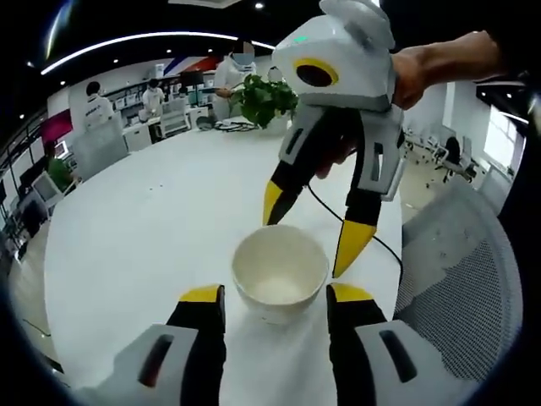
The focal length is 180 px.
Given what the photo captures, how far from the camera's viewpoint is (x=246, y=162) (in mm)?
555

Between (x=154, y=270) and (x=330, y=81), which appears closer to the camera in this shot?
(x=330, y=81)

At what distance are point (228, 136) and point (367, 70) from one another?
85.1 centimetres

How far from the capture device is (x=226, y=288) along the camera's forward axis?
0.727 feet

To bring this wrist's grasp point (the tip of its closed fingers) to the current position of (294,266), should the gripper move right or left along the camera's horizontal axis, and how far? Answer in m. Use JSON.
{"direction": "right", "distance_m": 0.021}

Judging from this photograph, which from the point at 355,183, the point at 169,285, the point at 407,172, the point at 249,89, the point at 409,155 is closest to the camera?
the point at 355,183

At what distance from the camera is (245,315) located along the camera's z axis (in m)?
0.191

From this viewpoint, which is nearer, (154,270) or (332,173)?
(154,270)

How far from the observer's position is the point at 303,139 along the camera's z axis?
14.7 cm

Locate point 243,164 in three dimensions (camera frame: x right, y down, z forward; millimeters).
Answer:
(-96, -120, 541)

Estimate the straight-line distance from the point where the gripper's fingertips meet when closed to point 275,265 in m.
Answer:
0.037

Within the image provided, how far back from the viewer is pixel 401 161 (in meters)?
0.098

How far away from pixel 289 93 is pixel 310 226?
2.002 feet

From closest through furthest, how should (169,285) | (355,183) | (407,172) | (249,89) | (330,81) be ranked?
(330,81) → (355,183) → (169,285) → (249,89) → (407,172)

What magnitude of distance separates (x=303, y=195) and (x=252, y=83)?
1.906ft

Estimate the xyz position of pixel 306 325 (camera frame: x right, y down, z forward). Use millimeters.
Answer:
(39, 150, 180)

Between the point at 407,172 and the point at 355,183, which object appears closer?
the point at 355,183

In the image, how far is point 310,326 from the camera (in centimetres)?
17.7

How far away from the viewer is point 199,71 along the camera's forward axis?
3084 mm

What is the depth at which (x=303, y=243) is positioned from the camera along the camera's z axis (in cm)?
14.9

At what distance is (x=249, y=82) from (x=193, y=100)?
378.4cm

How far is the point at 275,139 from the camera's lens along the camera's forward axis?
0.773m

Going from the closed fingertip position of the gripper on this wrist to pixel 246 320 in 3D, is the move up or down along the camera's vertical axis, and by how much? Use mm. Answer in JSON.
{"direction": "down", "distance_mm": 95}

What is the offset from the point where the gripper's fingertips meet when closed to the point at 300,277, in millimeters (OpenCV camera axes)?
(26, 17, 29)

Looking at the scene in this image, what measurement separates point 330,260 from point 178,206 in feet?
1.099

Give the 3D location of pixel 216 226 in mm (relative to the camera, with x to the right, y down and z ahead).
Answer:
(-109, 43, 321)

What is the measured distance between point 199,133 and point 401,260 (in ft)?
3.628
